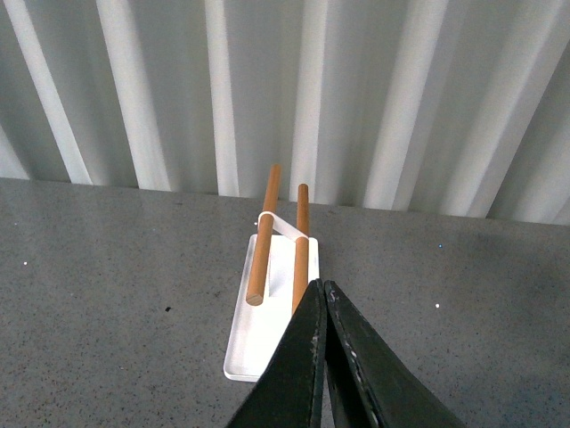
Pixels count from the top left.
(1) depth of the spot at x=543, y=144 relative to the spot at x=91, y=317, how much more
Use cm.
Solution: 16.9 centimetres
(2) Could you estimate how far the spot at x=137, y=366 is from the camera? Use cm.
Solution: 38.7 centimetres
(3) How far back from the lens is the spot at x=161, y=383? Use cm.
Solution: 37.0 centimetres
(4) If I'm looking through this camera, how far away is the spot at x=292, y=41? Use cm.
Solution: 53.3 centimetres
